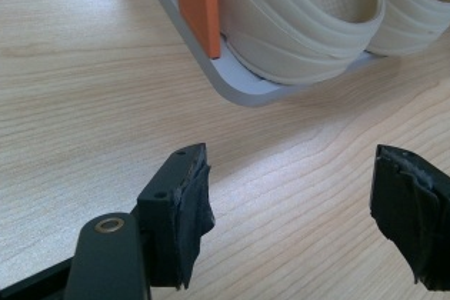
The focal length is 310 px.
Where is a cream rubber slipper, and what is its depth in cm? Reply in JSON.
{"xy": [299, 33], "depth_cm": 15.6}
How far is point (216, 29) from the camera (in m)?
0.169
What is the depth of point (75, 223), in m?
0.129
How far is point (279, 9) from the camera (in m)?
0.153
